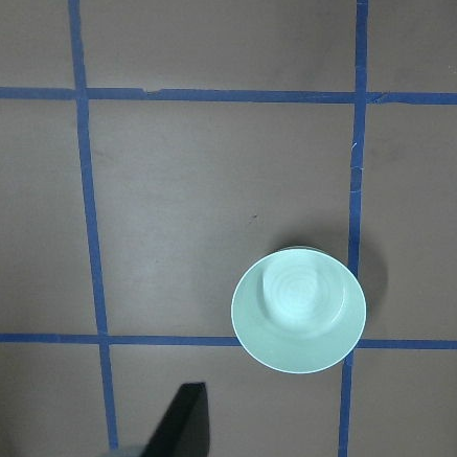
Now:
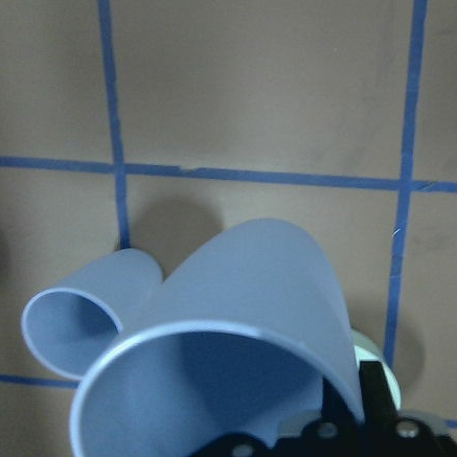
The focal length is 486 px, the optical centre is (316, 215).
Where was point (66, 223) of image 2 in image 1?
[25, 155]
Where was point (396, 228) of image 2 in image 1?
[354, 142]
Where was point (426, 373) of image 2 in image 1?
[390, 291]
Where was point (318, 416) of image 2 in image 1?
on the gripper
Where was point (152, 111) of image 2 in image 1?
[114, 33]
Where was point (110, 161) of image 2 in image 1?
[72, 87]
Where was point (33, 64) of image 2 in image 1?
out of view
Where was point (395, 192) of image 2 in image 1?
[351, 105]
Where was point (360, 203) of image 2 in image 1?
[319, 118]
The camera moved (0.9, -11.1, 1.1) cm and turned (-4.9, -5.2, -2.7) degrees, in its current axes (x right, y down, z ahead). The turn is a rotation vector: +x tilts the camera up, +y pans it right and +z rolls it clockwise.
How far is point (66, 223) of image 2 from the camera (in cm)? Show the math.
Match in image 1: (25, 155)
Lens distortion: small
Without the rotation = (25, 155) rotated by (4.9, 5.2, 2.7) degrees = (82, 104)
Parallax in y = 104 - 223 = -119 px
Pixels from centre = 104 - 215 = -111 px
Depth = (focal length * move down - pixels from centre * move ahead) / parallax = (486 * (-11.1) - (-111) * 1.1) / (-119) = (-5394.6 - (-122.1)) / (-119) = -5272.5 / (-119) = 44.3 cm
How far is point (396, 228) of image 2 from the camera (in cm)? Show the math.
Match in image 1: (354, 142)
Lens distortion: small
Without the rotation = (354, 142) rotated by (4.9, 5.2, 2.7) degrees = (404, 101)
Parallax in y = 101 - 228 = -127 px
Pixels from centre = 101 - 215 = -114 px
Depth = (focal length * move down - pixels from centre * move ahead) / parallax = (486 * (-11.1) - (-114) * 1.1) / (-127) = (-5394.6 - (-125.4)) / (-127) = -5269.2 / (-127) = 41.5 cm
